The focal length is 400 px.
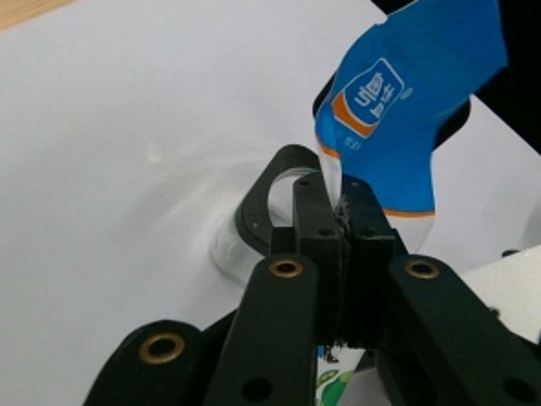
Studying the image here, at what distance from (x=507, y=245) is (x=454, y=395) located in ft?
1.370

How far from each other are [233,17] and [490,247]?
350 millimetres

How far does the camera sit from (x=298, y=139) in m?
0.363

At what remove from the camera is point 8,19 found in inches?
12.43

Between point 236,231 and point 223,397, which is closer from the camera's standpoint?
point 223,397

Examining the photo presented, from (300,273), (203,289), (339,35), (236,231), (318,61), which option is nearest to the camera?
(300,273)

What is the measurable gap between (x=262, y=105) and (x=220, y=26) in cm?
9.4

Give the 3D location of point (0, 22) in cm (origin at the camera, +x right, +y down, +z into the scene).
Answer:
(-20.9, -14.0, 31.2)

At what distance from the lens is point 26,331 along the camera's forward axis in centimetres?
23.1

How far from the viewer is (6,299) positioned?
23.4 centimetres

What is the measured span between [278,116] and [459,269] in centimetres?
22.4

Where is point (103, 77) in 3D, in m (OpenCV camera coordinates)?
(-0.132, -0.099, 0.317)

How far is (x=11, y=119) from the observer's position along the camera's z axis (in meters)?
0.278

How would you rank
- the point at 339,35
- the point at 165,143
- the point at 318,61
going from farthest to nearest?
the point at 339,35, the point at 318,61, the point at 165,143

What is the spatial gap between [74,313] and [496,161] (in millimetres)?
451

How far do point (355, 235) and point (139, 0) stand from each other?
1.196 ft

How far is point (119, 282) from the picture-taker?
0.850ft

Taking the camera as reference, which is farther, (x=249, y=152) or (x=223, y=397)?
(x=249, y=152)

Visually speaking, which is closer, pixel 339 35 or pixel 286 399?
pixel 286 399

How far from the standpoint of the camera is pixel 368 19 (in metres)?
0.481

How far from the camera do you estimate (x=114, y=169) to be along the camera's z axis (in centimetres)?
29.0

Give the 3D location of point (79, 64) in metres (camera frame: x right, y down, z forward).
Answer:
(-0.149, -0.108, 0.314)

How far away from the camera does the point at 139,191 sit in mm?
289
